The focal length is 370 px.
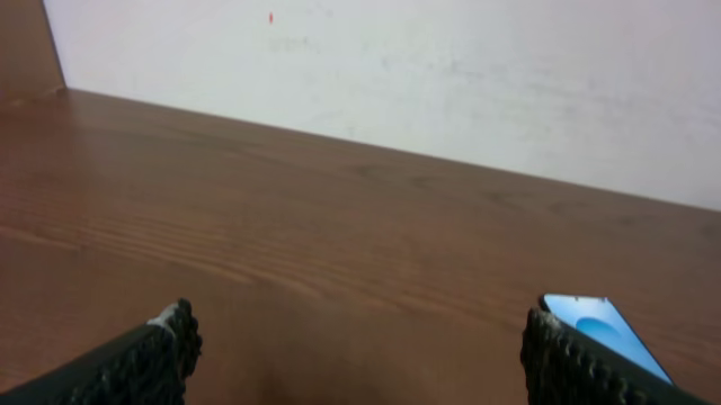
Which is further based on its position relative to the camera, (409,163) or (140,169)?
(409,163)

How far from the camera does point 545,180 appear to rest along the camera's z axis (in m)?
0.61

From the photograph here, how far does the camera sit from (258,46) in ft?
1.81

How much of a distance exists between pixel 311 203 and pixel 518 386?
11.03 inches

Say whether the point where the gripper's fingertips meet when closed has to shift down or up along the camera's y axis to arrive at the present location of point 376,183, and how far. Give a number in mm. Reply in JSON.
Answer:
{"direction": "up", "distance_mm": 60}

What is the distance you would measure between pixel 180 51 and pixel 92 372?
0.62 meters

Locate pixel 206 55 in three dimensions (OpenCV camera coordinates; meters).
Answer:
(-0.244, -0.230, 0.567)

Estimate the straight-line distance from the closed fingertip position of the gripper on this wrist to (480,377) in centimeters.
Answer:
22.4

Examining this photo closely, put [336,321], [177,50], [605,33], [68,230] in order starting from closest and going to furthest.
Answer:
[336,321] < [68,230] < [605,33] < [177,50]

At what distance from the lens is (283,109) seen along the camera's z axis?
1.961ft

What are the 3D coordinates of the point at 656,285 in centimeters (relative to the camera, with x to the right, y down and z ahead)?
(33.3, 9.4, 41.2)

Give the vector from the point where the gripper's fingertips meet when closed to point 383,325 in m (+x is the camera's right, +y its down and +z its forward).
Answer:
(0.017, 0.068, 0.207)

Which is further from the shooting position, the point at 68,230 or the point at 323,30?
the point at 323,30

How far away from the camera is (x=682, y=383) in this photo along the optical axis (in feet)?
0.99

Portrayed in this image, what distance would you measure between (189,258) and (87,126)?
13.26 inches

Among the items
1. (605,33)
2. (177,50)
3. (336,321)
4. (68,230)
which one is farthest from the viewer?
(177,50)

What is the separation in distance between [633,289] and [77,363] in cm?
48.5

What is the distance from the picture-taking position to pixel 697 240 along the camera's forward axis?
522 millimetres

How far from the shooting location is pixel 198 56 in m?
0.57

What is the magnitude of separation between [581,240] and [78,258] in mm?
549

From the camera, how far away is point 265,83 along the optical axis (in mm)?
579

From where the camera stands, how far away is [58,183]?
391 mm

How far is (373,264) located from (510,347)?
0.14 meters

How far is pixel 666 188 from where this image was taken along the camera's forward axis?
61.2 cm

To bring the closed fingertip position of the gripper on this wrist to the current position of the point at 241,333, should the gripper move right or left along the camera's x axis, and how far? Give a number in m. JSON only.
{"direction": "left", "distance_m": 0.091}

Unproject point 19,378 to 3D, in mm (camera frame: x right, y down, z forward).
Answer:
(-211, 108, 223)

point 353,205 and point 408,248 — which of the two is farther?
point 353,205
